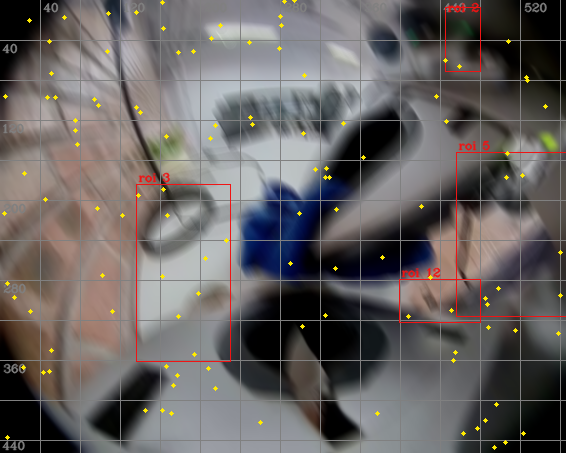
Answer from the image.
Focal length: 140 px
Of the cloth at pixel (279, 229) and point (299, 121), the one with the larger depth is point (299, 121).
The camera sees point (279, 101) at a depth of 316.0 cm.
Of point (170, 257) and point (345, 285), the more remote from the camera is point (170, 257).
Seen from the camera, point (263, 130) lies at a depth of 274.1 cm.
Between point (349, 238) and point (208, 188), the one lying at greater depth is point (208, 188).
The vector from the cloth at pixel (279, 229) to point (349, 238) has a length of 4.9 cm.
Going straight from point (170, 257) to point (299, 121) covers 224.4 cm.
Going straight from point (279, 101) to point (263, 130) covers 153.1 cm.
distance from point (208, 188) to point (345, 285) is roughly 30.3 cm
